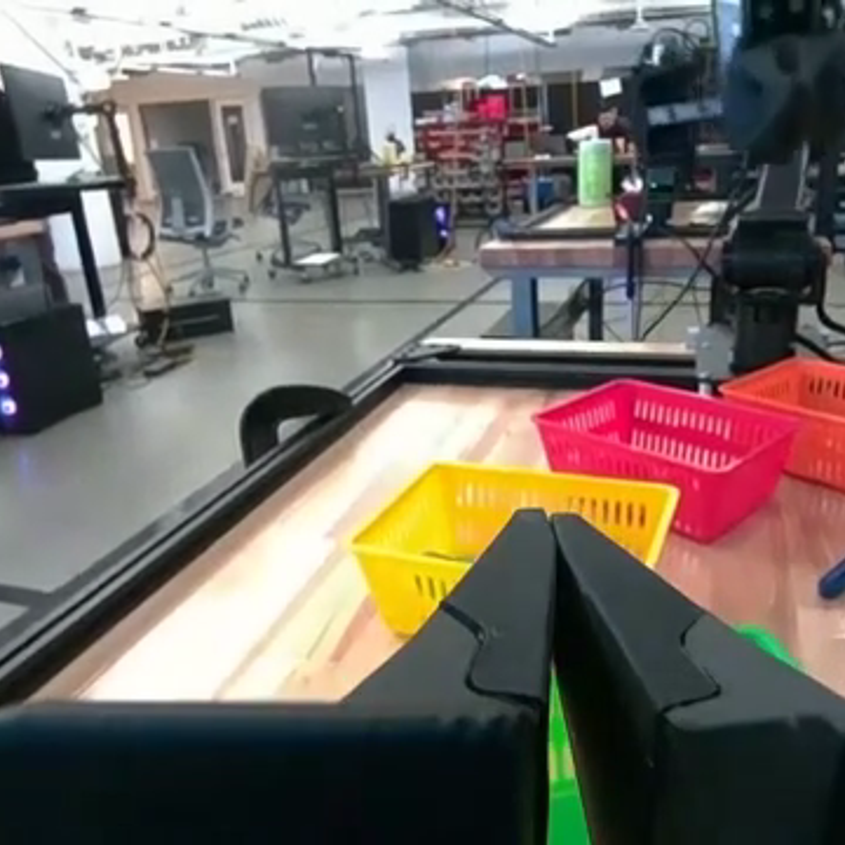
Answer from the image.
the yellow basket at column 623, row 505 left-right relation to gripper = right
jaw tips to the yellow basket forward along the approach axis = 0.290 metres
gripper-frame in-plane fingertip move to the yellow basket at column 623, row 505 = 0.069 metres to the right, then 0.130 metres down
